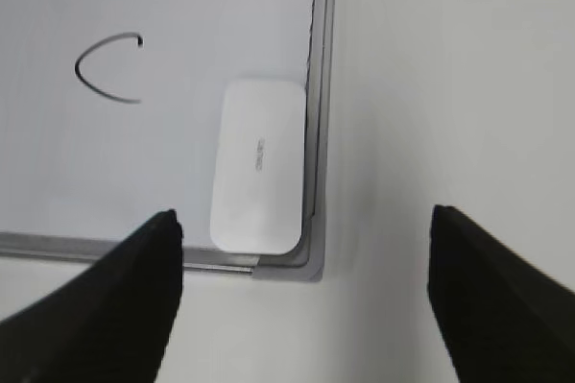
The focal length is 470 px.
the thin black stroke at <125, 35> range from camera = 39.8 centimetres.
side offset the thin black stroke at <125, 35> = 14.5 centimetres to the left.
